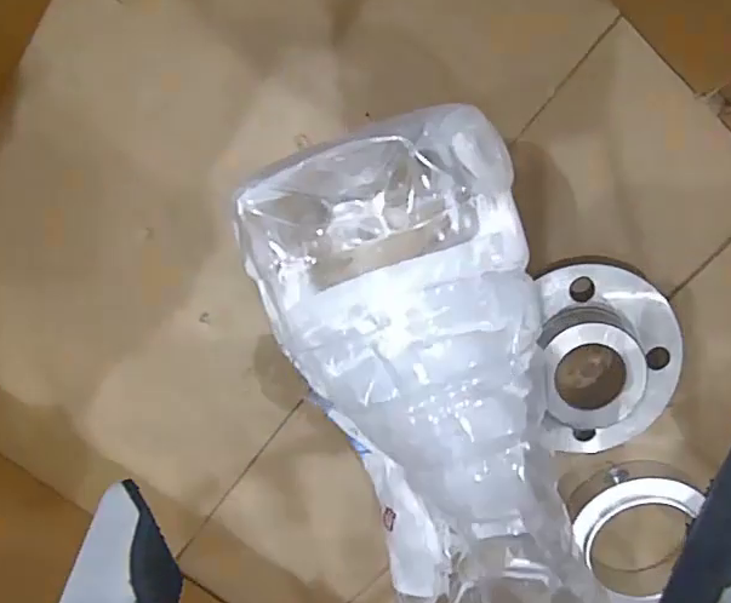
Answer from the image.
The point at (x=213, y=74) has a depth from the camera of 174 mm.
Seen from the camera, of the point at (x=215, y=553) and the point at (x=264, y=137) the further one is the point at (x=215, y=553).
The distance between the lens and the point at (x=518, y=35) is 157 mm.
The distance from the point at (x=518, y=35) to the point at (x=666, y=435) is 121 mm.
